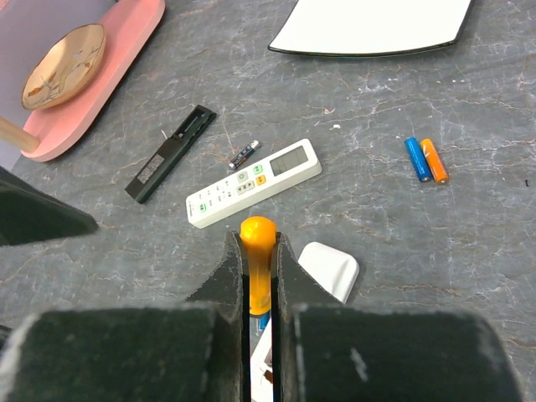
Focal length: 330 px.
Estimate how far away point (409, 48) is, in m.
0.323
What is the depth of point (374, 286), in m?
0.261
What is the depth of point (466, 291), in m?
0.234
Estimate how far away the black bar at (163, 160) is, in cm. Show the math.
Real span ≈ 14.7 cm
Edge pixels: (133, 197), (207, 109)
Span in the image = √((207 - 133)² + (197 - 109)²) = 115 px
Depth = focal length × real span / span in the image = 330 × 14.7 / 115 = 42.2 cm
